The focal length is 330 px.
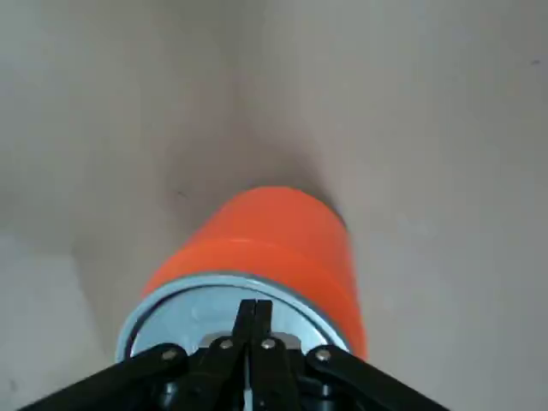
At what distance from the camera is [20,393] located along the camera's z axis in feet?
1.67

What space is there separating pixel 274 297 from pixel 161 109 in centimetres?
27.0

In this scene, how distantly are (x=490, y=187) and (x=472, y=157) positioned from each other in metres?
0.04

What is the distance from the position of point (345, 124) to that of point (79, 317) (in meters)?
0.43

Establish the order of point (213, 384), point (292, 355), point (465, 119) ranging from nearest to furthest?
point (213, 384), point (292, 355), point (465, 119)

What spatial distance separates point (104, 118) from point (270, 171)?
0.19 m

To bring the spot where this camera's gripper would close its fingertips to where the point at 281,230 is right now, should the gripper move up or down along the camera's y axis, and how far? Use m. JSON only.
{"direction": "up", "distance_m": 0.038}

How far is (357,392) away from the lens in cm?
8.9

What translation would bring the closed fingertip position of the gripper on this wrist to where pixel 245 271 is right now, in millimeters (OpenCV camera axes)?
(-6, -22, 3)

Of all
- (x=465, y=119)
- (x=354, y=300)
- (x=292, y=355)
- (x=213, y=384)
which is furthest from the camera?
(x=465, y=119)

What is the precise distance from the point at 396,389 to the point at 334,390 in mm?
19

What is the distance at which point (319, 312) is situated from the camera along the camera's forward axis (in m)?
0.15

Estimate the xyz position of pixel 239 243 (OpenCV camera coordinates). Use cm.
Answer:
(-2.0, 1.8, 18.4)

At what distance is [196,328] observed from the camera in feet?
0.53

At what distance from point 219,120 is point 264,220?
0.16 meters

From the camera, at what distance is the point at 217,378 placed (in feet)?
0.28

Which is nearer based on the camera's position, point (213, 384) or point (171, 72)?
point (213, 384)

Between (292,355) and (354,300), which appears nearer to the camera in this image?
(292,355)

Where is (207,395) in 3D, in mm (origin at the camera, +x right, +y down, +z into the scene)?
(-16, 44, 79)

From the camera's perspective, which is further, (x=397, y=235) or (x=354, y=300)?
(x=397, y=235)

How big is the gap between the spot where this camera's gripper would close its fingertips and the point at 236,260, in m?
0.03

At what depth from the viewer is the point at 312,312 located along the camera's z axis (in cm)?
15.2

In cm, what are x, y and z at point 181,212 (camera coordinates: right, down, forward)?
(-10.5, 0.3, 37.5)

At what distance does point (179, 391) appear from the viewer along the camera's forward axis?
0.265 ft

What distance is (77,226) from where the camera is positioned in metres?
0.41

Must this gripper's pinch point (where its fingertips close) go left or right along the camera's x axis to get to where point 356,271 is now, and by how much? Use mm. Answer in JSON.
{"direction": "right", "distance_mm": 98}

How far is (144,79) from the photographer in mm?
344
